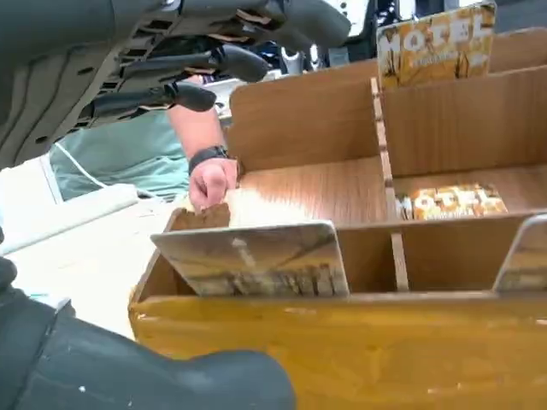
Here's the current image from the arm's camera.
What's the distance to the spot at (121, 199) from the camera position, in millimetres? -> 541 mm
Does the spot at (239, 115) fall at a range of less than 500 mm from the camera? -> yep
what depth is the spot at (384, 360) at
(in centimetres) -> 11.1 cm
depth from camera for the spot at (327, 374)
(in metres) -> 0.118 m
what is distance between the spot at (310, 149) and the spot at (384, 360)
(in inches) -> 6.4 in
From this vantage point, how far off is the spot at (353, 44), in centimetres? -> 184.1 cm
